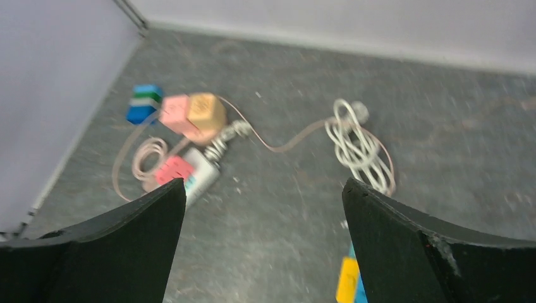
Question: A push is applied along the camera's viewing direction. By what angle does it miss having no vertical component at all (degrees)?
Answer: 63

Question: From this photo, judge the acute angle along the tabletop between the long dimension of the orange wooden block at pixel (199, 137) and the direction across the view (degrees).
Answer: 0

